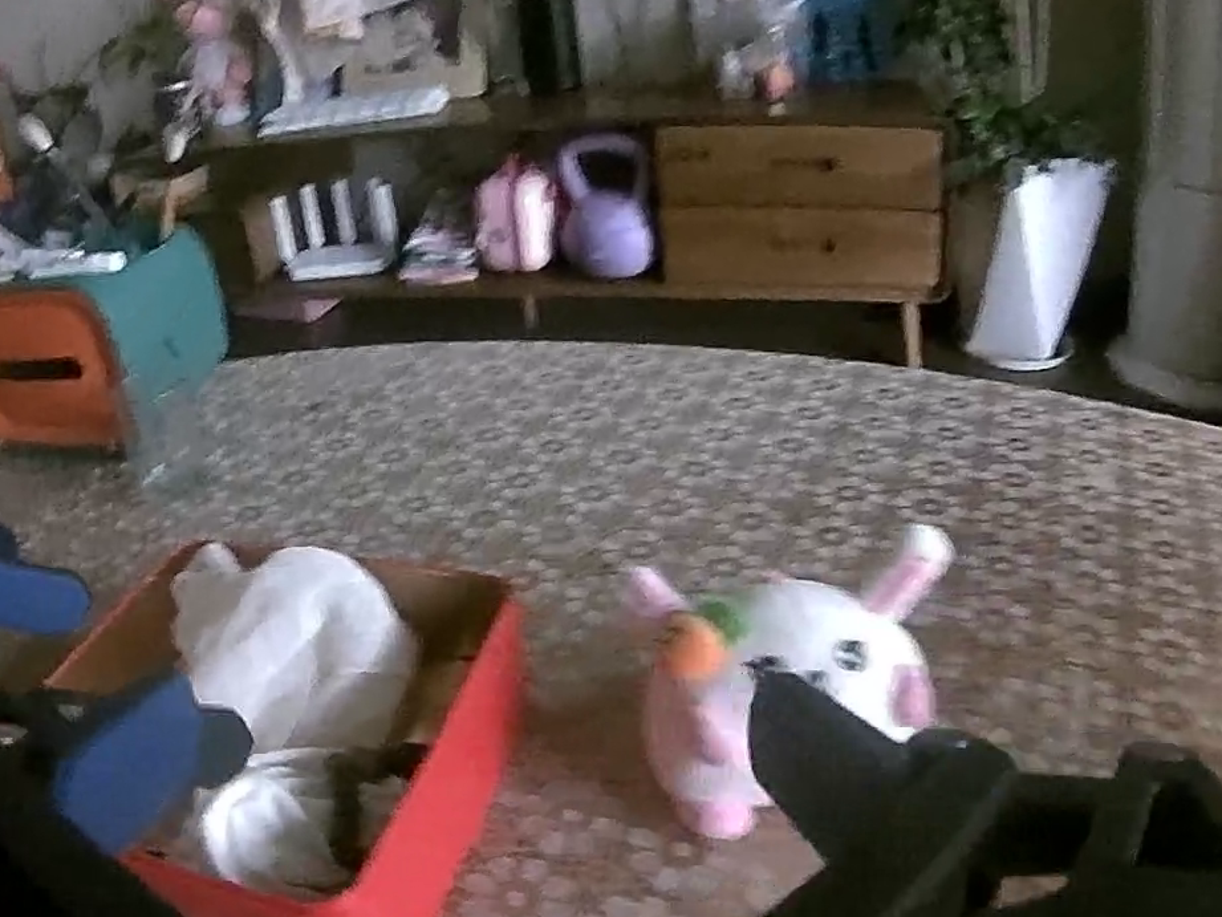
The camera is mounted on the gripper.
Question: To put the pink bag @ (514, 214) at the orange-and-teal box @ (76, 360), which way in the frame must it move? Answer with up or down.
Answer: down

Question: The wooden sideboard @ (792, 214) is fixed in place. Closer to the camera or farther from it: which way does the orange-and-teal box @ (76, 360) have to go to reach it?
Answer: farther

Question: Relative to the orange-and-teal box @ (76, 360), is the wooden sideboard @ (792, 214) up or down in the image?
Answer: up

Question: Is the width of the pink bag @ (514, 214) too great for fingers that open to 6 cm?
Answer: Yes.

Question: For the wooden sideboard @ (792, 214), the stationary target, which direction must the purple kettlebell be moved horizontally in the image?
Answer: right

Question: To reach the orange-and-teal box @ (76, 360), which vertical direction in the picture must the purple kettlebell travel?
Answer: down

